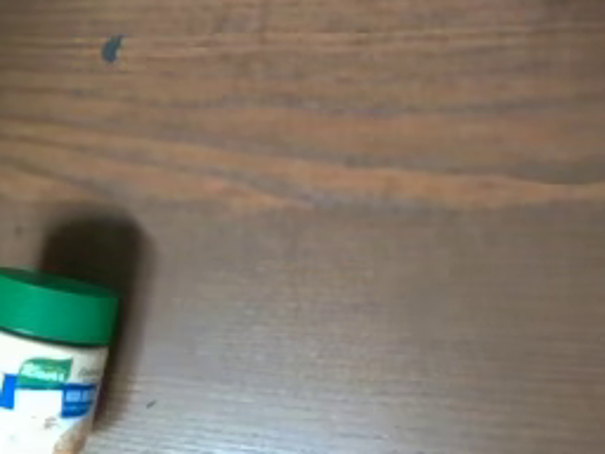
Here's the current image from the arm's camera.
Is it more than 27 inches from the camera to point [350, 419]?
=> no
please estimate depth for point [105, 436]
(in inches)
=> 15.5 inches
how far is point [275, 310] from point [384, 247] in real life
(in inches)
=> 2.4 inches
